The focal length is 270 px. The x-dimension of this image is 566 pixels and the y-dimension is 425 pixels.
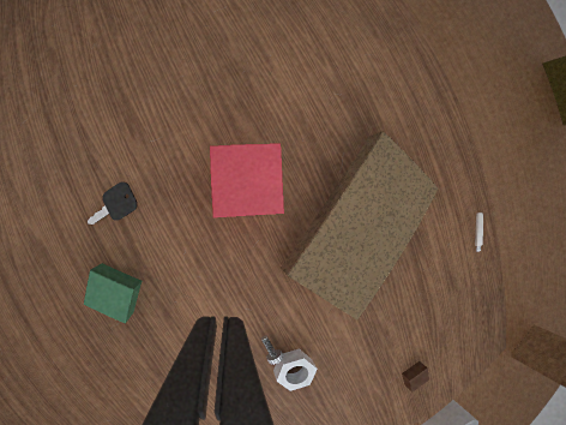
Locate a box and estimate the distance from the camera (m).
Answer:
[362, 227], 0.203 m

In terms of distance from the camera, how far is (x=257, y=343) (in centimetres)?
21.5

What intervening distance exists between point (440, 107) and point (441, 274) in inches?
6.93

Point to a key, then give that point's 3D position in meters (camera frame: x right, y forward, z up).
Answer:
[116,203], at (-0.127, 0.184, 0.008)

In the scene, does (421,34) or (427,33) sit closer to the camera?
(421,34)

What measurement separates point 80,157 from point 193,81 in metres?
0.11

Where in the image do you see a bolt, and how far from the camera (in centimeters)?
[272, 353], 20.8 centimeters

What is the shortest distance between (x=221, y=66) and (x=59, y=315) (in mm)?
260

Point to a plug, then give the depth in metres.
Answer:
(479,231), 0.256 metres

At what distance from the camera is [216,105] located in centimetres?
19.9

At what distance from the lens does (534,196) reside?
1354 mm

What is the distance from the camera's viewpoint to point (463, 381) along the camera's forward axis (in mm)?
282

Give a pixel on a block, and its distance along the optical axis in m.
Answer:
[246,180], 0.164 m

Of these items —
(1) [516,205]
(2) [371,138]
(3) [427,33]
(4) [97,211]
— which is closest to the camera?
(4) [97,211]

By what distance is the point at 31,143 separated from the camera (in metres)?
0.16

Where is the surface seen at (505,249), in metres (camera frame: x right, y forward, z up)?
(1.375, 1.289, -0.202)

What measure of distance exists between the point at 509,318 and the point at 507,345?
27.2cm

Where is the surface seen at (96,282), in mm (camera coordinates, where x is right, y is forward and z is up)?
(-137, 164, -50)

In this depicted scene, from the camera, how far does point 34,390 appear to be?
0.544 ft

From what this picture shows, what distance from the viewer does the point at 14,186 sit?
6.37 inches

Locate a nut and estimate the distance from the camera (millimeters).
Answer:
[297,376], 218 millimeters

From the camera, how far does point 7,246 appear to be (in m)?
0.16

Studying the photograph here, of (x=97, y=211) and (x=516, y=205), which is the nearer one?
(x=97, y=211)
